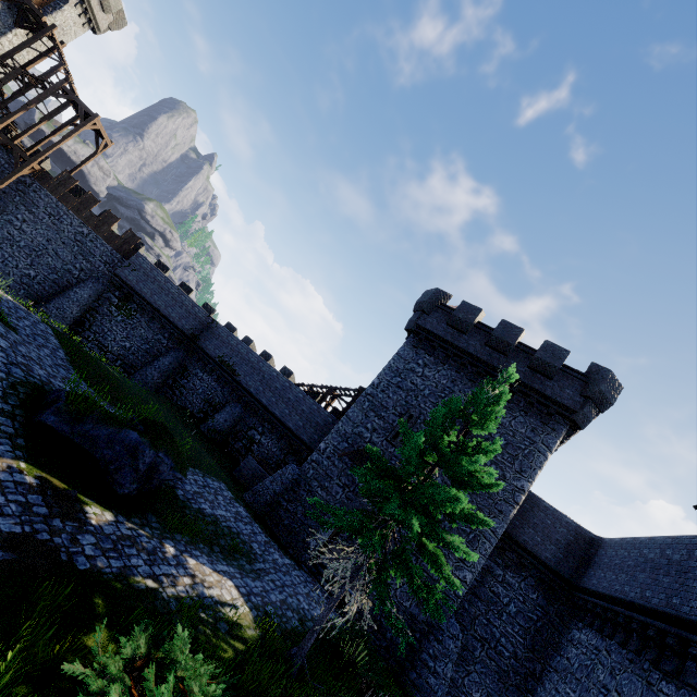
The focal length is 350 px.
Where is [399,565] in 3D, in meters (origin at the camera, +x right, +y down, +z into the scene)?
(1.38, 5.92, 9.49)

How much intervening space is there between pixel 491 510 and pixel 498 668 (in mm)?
7080

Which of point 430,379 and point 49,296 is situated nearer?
point 430,379

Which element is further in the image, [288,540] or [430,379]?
[430,379]

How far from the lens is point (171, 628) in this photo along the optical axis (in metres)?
7.29

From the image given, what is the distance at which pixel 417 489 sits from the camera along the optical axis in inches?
384

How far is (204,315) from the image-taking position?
1214 inches

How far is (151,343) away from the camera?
2986 centimetres

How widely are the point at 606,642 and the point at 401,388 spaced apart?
42.7 ft

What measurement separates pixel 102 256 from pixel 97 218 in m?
3.06

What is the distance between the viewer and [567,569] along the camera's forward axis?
16734mm

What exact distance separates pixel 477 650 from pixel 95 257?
3647cm

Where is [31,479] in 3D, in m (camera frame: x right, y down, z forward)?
(-7.22, 2.98, 7.93)

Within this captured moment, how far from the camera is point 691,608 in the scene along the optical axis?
29.2 feet

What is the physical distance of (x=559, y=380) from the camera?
60.0 feet

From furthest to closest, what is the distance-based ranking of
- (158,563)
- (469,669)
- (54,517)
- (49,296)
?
(49,296)
(469,669)
(158,563)
(54,517)

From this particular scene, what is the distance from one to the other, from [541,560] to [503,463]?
197 inches

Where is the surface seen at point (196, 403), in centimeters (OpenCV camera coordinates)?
(-1214, 439, 2784)

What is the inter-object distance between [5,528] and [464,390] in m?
18.5

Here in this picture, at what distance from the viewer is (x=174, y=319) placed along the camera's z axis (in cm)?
3002

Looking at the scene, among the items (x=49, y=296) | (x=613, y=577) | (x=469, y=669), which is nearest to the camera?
(x=613, y=577)

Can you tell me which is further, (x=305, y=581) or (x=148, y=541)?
(x=305, y=581)

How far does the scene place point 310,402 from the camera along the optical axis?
2502cm
